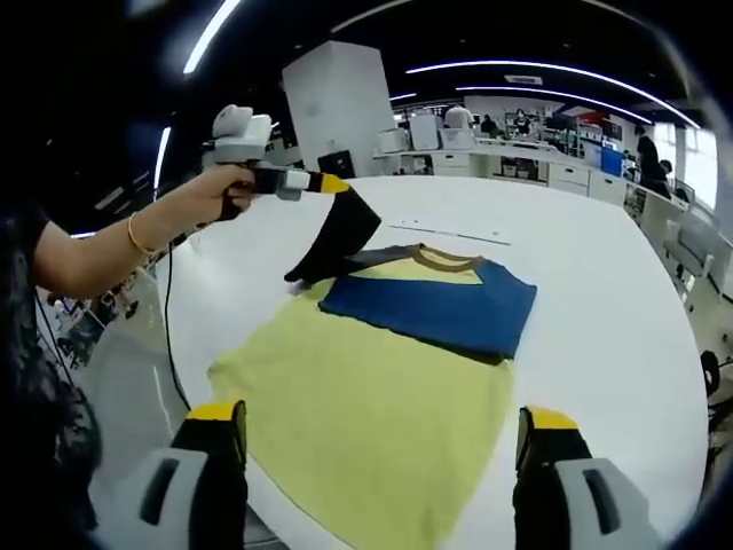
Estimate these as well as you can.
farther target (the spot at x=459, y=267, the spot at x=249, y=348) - The spot at x=459, y=267
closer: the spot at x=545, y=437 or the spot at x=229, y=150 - The spot at x=545, y=437
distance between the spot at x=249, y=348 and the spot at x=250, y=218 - 100.8cm
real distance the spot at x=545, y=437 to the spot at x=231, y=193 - 32.0cm
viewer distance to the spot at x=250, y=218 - 108.8cm
